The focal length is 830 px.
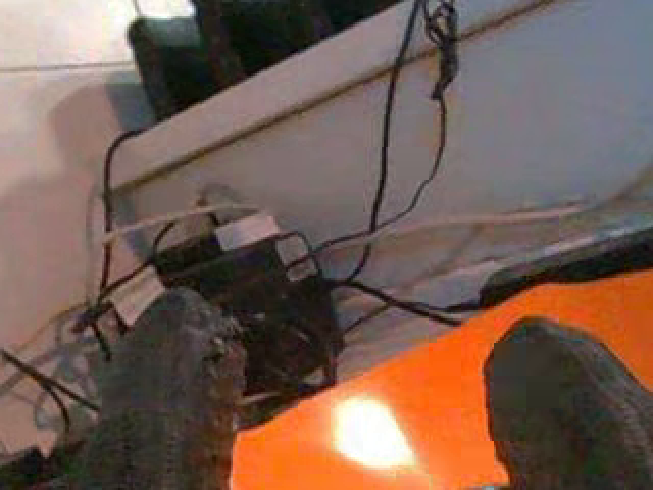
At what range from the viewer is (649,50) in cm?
52.6

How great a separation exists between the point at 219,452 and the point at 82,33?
32.83 inches

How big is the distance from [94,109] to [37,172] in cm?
10.8

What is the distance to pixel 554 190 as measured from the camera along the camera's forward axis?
57.9 cm

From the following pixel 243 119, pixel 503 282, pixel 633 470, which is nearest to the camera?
pixel 633 470

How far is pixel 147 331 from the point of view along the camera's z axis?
0.093 m

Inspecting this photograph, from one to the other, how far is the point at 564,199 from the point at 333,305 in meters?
0.201

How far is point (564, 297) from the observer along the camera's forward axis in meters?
0.309

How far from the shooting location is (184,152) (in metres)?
0.747

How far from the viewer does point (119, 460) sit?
0.067 metres

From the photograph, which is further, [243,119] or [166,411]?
[243,119]

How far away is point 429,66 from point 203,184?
249mm

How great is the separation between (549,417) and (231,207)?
0.657m

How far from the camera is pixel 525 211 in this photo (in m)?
0.592

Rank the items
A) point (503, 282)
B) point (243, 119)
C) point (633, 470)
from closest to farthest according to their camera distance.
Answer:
point (633, 470) < point (503, 282) < point (243, 119)

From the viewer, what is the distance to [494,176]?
0.598m

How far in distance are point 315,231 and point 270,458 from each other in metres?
0.444

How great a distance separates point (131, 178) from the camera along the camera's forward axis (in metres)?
0.792

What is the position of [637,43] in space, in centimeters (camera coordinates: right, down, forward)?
(19.3, -12.4, 52.9)

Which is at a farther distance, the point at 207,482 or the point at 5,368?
the point at 5,368

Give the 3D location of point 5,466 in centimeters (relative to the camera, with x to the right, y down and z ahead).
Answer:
(-18.5, 12.8, 45.8)

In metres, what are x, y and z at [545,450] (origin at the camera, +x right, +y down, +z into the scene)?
(0.022, 0.021, 0.081)

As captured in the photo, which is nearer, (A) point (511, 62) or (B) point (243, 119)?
(A) point (511, 62)
